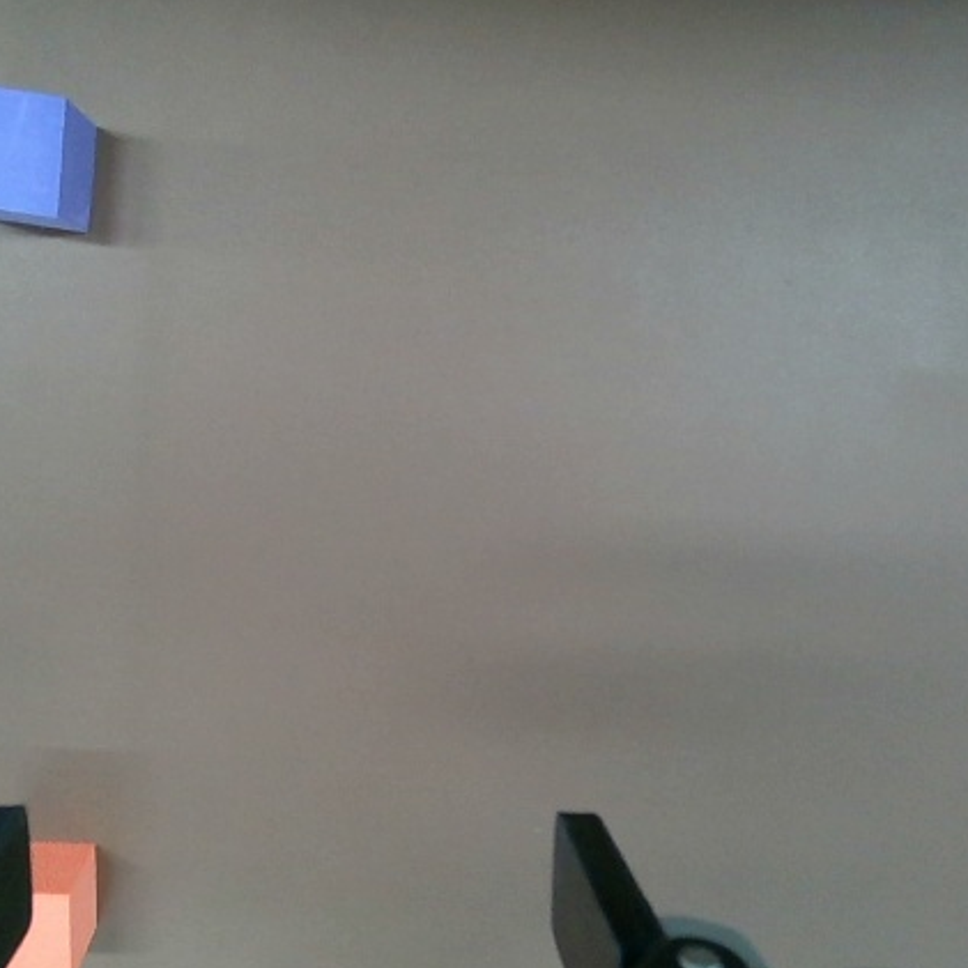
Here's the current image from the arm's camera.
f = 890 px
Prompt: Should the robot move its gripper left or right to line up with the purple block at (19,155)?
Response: left

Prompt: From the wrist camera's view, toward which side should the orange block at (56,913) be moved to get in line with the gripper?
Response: right

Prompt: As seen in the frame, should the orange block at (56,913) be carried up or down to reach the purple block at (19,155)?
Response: up

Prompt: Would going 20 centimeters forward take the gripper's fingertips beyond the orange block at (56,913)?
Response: no

